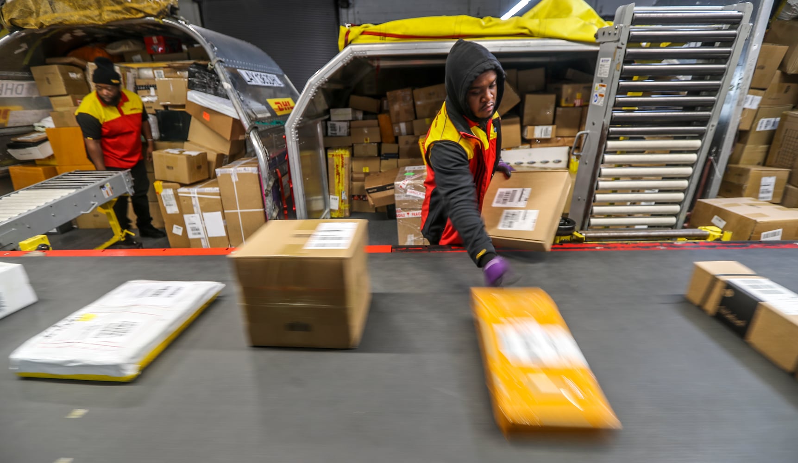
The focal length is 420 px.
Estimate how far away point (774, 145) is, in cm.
302.2
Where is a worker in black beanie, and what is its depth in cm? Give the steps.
Location: (118, 140)
Edges: (96, 59), (147, 236)
Apparent span = sqrt((147 - 96)^2 + (236 - 59)^2) = 184 px
Real span: about 151.0 cm
Depth = focal length * real span / apparent span = 420 * 151.0 / 184 = 344.7 cm
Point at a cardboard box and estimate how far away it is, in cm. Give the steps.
Location: (304, 283)
Edges: (240, 301), (366, 267)
Apparent span = sqrt((366 - 240)^2 + (301 - 267)^2) = 131 px
Real span: about 31.5 cm
Depth = focal length * real span / apparent span = 420 * 31.5 / 131 = 101.0 cm
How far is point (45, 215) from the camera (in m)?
1.99
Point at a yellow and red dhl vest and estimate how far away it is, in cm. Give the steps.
Location: (474, 155)
Edges: (443, 242), (468, 120)
Apparent span = sqrt((468 - 443)^2 + (242 - 120)^2) = 125 px
Real span: about 49.1 cm
Depth = focal length * real span / apparent span = 420 * 49.1 / 125 = 165.0 cm
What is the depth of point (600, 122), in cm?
257.6
